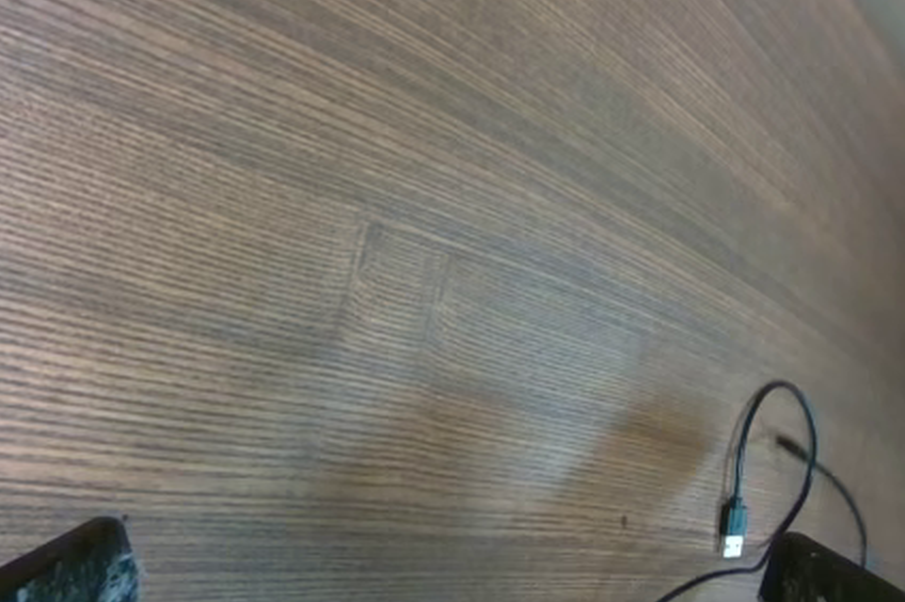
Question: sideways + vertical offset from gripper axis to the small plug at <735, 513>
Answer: 163 mm right, 210 mm down.

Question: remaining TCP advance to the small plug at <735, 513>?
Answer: 242 mm.

